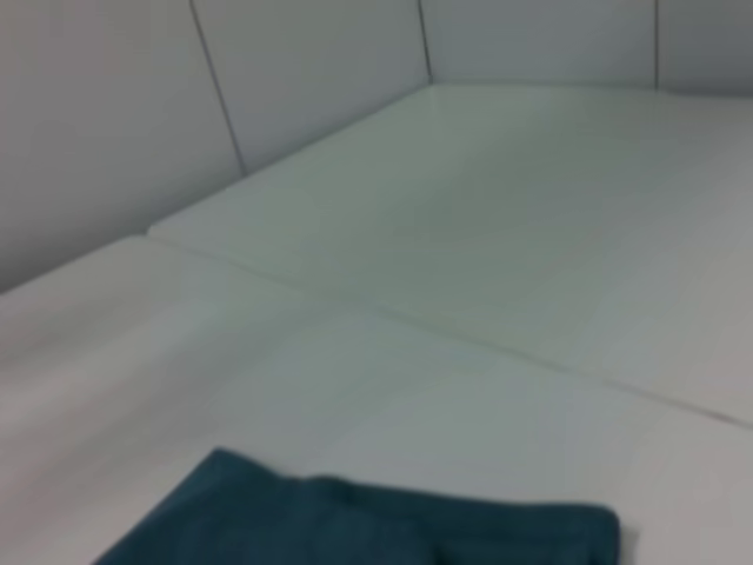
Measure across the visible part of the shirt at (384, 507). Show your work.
Physical size ≈ 26.3 cm
Opposite edges: (157, 507), (604, 507)
Size in pixels = 604 - 157 = 447 px
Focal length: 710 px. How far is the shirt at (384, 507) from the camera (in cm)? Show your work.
Distance = focal length × physical size / size in pixels = 710 × 26.3 / 447 = 41.8 cm
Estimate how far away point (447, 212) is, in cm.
75.3
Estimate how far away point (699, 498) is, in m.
0.373
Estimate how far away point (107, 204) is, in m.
0.910
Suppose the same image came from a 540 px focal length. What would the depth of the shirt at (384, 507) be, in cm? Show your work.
Distance = focal length × physical size / size in pixels = 540 × 26.3 / 447 = 31.8 cm
